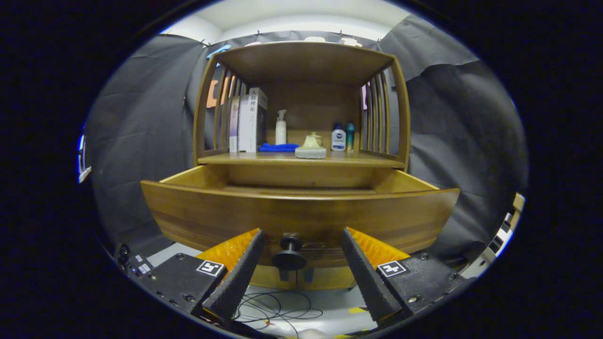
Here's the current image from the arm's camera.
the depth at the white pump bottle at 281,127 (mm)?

593mm

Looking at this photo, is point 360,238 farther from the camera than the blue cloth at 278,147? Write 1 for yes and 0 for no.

0

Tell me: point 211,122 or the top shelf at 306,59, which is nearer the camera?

The top shelf at 306,59

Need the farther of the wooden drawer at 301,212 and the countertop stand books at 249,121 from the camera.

The countertop stand books

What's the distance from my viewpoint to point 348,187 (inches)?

19.0in

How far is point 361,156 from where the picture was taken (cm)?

44.3cm

